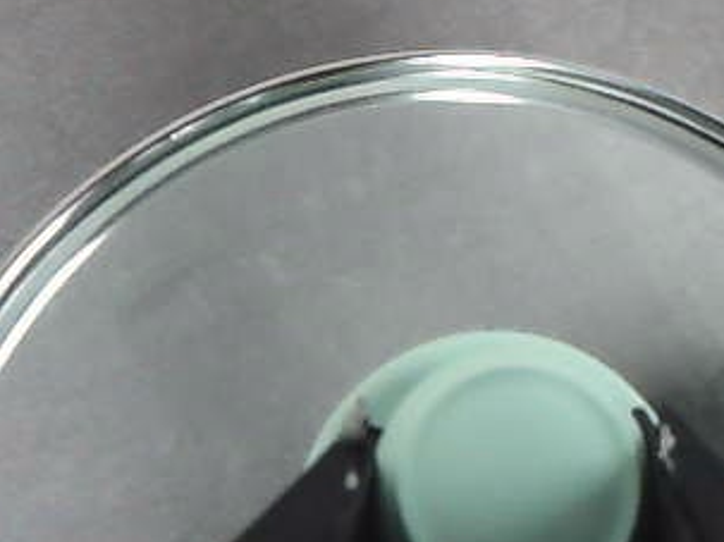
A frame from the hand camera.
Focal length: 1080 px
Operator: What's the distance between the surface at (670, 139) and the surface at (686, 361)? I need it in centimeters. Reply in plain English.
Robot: distance from the surface at (670, 139) to the surface at (686, 361) is roughly 19.8 cm
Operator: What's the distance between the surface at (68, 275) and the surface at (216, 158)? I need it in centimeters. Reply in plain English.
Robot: distance from the surface at (68, 275) to the surface at (216, 158) is roughly 2.7 cm
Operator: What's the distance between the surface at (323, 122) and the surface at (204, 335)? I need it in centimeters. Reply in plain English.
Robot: distance from the surface at (323, 122) to the surface at (204, 335) is roughly 20.0 cm
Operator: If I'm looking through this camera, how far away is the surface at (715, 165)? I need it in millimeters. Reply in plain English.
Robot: In this image, the depth of the surface at (715, 165) is roughly 173 mm.
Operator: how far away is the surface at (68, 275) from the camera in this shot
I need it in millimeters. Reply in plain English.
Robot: Measured from the camera, the surface at (68, 275) is 168 mm away.
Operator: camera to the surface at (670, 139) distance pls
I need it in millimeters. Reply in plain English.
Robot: Relative to the camera, the surface at (670, 139) sits at a depth of 175 mm.
